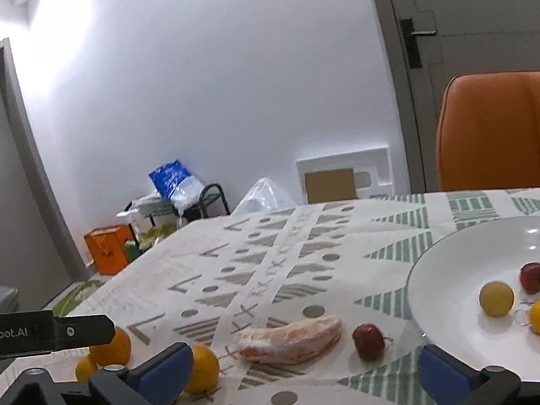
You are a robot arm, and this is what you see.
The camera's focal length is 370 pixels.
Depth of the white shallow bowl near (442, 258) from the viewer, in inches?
I'd say 11 in.

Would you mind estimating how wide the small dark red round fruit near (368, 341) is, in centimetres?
Around 2 cm, I'd say.

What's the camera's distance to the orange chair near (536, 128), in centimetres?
Approximately 62 cm.

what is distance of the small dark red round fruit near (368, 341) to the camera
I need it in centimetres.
The depth is 25 cm.

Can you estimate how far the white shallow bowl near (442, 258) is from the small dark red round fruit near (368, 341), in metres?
Looks like 0.10 m.

